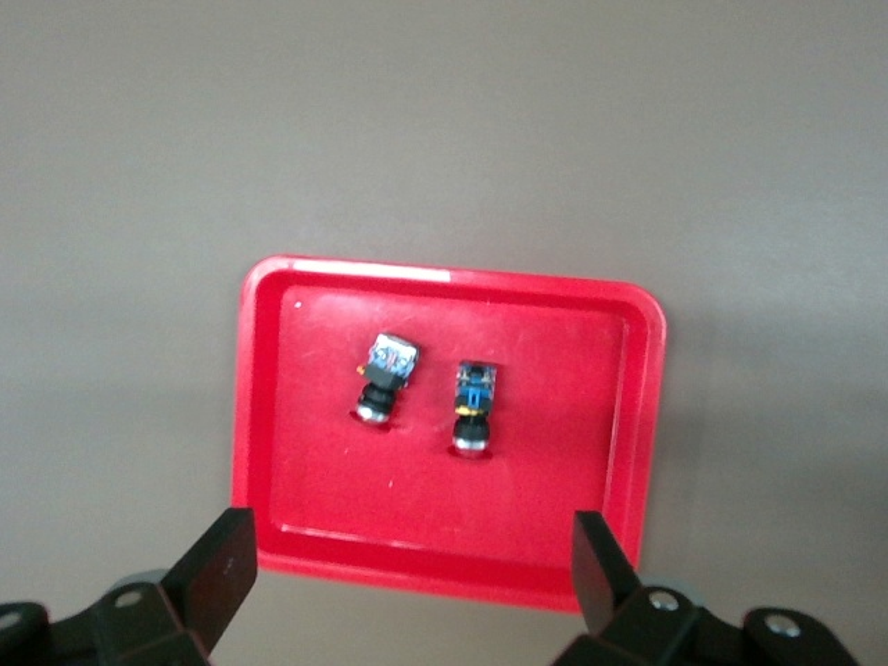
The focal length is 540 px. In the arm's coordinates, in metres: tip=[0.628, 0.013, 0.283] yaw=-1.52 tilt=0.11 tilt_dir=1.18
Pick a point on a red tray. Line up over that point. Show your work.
Red tray: at (358, 502)
Spot straight below the gripper: (467, 407)
Gap right in the image ≈ -0.098 m
Gap up in the image ≈ -0.091 m
Image right, in the arm's axes = (cos(yaw), sin(yaw)) = (cos(-1.52), sin(-1.52)) = (0.051, -0.999)
Image up, in the arm's axes = (-sin(yaw), cos(yaw)) = (0.999, 0.051)
Move = gap right · image right + gap up · image up = -0.098 · (0.051, -0.999) + (-0.091) · (0.999, 0.051) = (-0.096, 0.093) m
Target = tip + move = (0.628, 0.013) + (-0.096, 0.093) = (0.532, 0.106) m
Distance to move = √((-0.096)² + 0.093²) = 0.134 m
Lined up before the move (within 0.02 m)? 0.134 ≥ 0.02, so no
